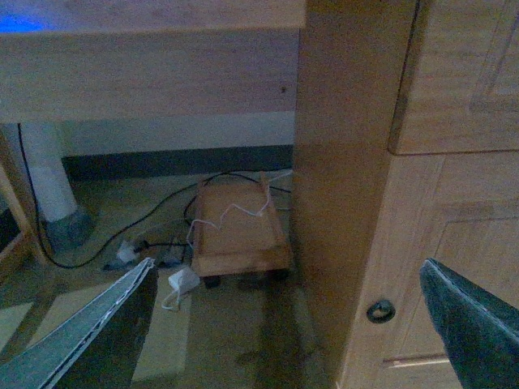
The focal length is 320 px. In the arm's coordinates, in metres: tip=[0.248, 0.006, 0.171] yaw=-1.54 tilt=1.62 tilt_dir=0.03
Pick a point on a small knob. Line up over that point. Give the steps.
Small knob: at (380, 309)
Spot straight below the gripper: below the image
Gap right in the image ≈ 0.159 m
Gap up in the image ≈ 0.264 m
Image right, in the arm's axes = (cos(yaw), sin(yaw)) = (cos(-1.54), sin(-1.54)) = (0.031, -1.000)
Image up, in the arm's axes = (-sin(yaw), cos(yaw)) = (1.000, 0.031)
Move = gap right × image right + gap up × image up = 0.159 × (0.031, -1.000) + 0.264 × (1.000, 0.031) = (0.269, -0.151) m
Target = tip + move = (0.248, 0.006) + (0.269, -0.151) = (0.517, -0.145) m
Distance to move = √(0.269² + (-0.151)²) = 0.308 m
Lined up already (within 0.02 m)? 0.308 ≥ 0.02, so no
